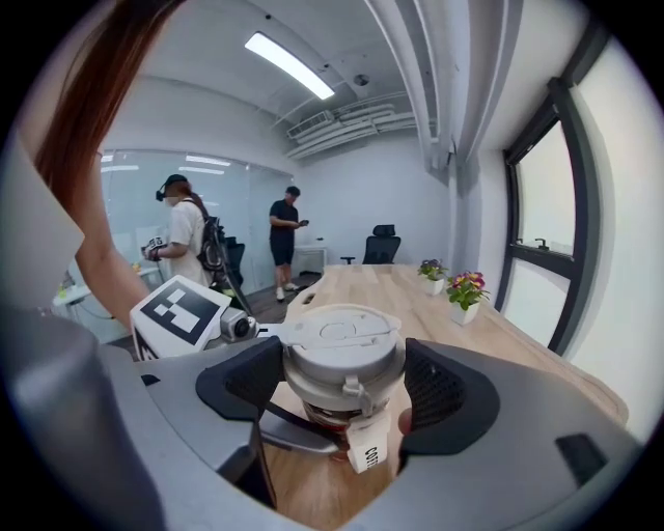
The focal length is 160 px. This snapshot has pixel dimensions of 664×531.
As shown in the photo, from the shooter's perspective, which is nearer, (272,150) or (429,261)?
(429,261)

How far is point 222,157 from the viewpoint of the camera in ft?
6.381

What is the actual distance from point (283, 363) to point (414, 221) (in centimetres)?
271.5

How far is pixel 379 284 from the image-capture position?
775mm

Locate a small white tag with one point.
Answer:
(366, 456)

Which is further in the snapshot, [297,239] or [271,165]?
[297,239]

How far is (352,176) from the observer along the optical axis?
2792 mm

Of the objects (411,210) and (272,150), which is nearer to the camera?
(411,210)

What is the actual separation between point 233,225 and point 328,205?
1.871m

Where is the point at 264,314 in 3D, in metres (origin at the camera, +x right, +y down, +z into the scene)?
(-1.043, 0.720, 2.012)

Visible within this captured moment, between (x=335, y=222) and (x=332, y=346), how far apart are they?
10.406 ft

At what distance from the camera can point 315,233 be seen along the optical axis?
343.1 centimetres

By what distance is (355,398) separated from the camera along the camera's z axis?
6.5 cm

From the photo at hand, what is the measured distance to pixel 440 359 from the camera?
0.056m

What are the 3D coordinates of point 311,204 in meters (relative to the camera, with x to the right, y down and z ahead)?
(-0.601, -1.327, 3.375)

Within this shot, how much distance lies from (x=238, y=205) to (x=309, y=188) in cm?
162.3

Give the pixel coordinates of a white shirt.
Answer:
[189,244]

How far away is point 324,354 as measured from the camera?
0.259 feet

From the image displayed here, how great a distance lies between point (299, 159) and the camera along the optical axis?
333.3cm
